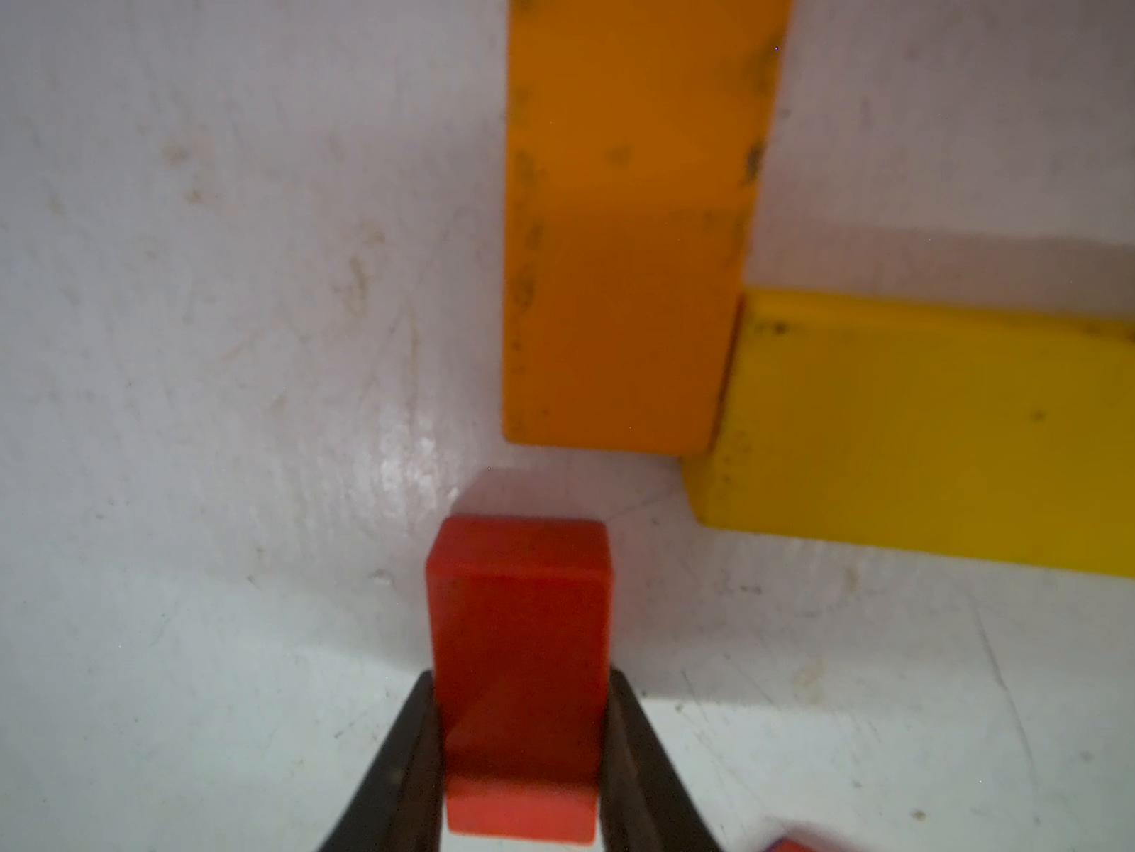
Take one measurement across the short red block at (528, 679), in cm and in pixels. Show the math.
Physical span: about 3.0 cm
Edge pixels: (434, 676), (607, 682)
Span in pixels = sqrt((607 - 434)^2 + (682 - 676)^2) = 173 px
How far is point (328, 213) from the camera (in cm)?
7.1
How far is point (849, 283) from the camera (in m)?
0.07
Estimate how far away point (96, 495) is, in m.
0.09
